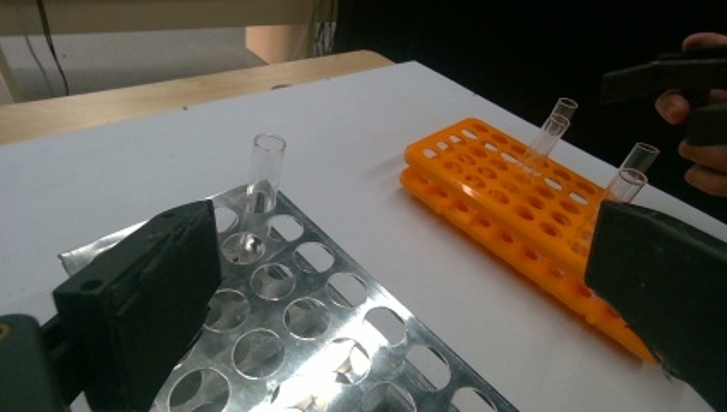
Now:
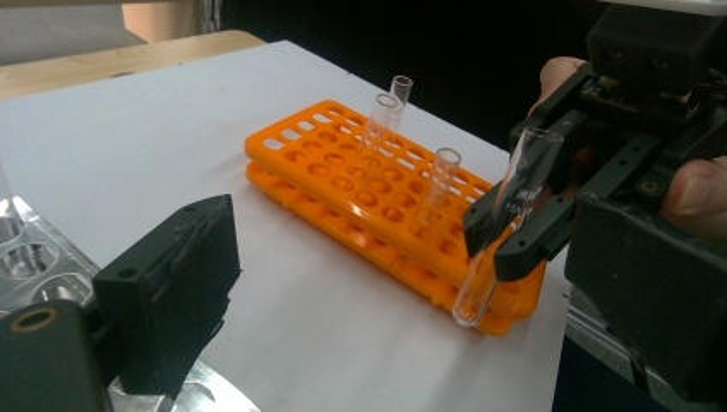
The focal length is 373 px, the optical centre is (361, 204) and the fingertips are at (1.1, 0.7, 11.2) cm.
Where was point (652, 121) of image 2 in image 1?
out of view
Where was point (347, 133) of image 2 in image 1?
[493, 149]
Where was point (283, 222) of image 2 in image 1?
[433, 226]
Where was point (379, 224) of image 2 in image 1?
[537, 236]
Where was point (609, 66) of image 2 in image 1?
out of view
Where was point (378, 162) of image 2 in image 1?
[527, 179]
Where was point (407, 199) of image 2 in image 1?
[561, 217]
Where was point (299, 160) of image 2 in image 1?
[455, 170]
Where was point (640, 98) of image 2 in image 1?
out of view
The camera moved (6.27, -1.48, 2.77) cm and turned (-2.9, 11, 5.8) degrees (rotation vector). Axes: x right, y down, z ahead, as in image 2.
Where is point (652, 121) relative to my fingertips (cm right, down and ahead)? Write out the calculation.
In image 1: out of view, so can't triangulate
Estimated depth ≈ 16.2 cm
Right of the camera ≈ 12.8 cm
Down from the camera ≈ -3.7 cm
From the fingertips = (right, down, depth) - fingertips = (12.8, -3.7, 16.2) - (1.1, 0.7, 11.2) = (11.7, -4.4, 5.0) cm
Between the fingers? no
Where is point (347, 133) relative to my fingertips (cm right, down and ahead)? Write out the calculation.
In image 1: (493, 149)
Lens distortion: small
Corrected for the turn = (493, 149) rotated by (2.9, -11, -5.8) degrees = (411, 123)
Parallax in x = 411 - 347 = 64 px
Pixels from centre = 411 - 361 = 50 px
Depth = (focal length × move right - pixels from centre × move ahead) / parallax = (373 × 6.27 - 50 × 2.77) / 64 = (2338.71 - 138.5) / 64 = 2200.21 / 64 = 34.4 cm
Right of the camera = (x - centre x) × depth / focal length = (347 - 361) × 34.4 / 373 = -1.3 cm
Down from the camera = (y - centre y) × depth / focal length = (133 - 204) × 34.4 / 373 = -6.5 cm
From the fingertips = (right, down, depth) - fingertips = (-1.3, -6.5, 34.4) - (1.1, 0.7, 11.2) = (-2.4, -7.2, 23.2) cm
Between the fingers? no
